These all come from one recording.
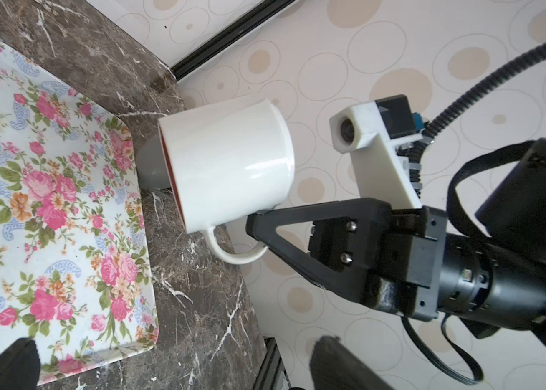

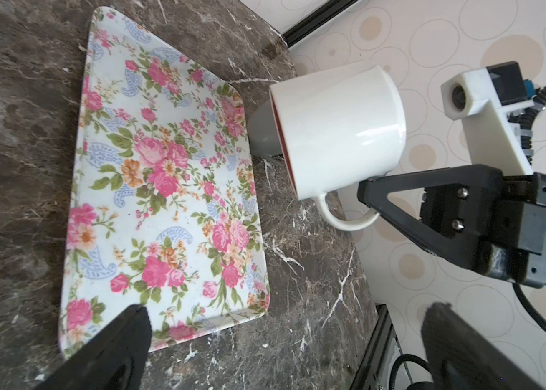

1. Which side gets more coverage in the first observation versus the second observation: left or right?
Right.
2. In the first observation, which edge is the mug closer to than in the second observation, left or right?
Left.
